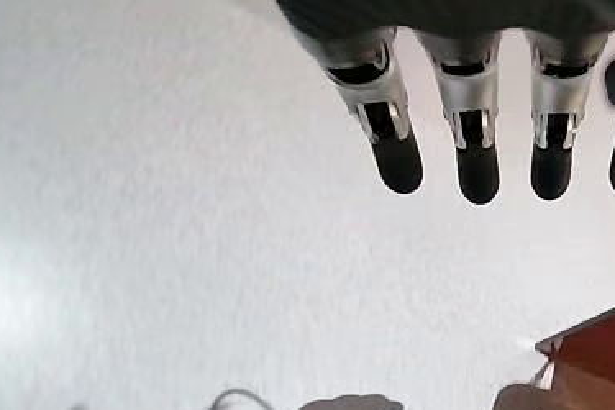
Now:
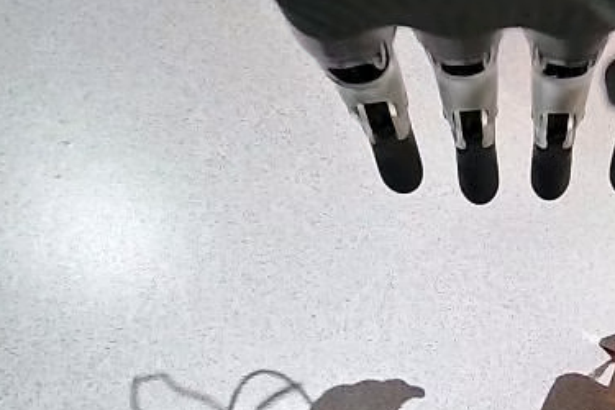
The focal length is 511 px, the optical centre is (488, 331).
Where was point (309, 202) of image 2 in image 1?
[203, 256]
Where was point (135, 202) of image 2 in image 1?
[2, 292]
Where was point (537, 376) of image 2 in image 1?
[478, 393]
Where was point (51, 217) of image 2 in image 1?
out of view
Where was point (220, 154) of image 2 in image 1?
[92, 221]
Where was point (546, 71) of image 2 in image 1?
on the gripper
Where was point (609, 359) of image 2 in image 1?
[547, 361]
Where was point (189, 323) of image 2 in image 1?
out of view
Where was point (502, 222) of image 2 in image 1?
[417, 240]
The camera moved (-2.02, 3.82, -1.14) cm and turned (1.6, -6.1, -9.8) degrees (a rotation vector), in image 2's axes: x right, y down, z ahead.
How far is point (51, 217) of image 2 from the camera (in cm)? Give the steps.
In image 1: out of view, so can't triangulate
Depth by eye ≈ 48.5 cm
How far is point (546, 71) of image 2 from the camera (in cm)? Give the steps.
In image 1: it moves with the camera, so can't triangulate
Depth by eye ≈ 15.1 cm
